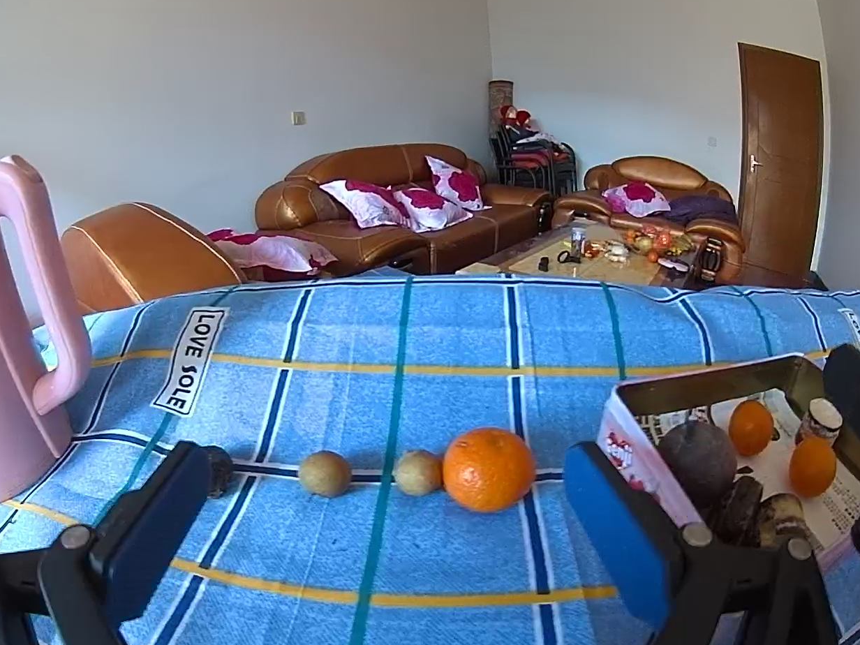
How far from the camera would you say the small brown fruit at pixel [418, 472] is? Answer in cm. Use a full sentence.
The estimated depth of the small brown fruit at pixel [418, 472] from the camera is 20.7 cm.

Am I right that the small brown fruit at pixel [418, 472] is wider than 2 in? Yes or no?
No

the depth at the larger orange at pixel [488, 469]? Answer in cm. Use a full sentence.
The camera is separated from the larger orange at pixel [488, 469] by 19.1 cm.

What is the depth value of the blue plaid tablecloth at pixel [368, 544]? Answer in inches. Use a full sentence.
In camera coordinates, the blue plaid tablecloth at pixel [368, 544] has a depth of 7.3 in.

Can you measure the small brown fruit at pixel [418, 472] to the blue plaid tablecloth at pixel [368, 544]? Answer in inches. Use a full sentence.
The estimated distance from the blue plaid tablecloth at pixel [368, 544] to the small brown fruit at pixel [418, 472] is 1.8 in.

